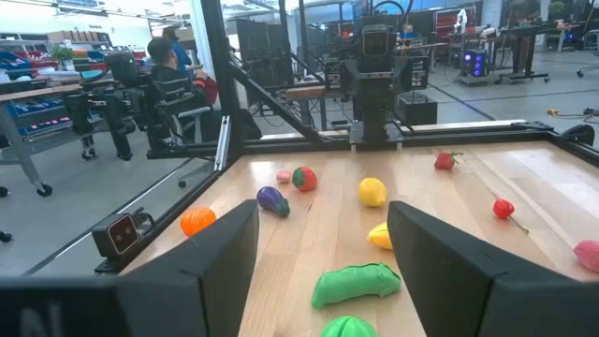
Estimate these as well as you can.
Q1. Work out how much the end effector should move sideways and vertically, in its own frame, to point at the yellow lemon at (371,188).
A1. The gripper should go 10.2 cm right and 14.1 cm down.

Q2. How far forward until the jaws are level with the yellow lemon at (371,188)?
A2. Still 33.2 cm.

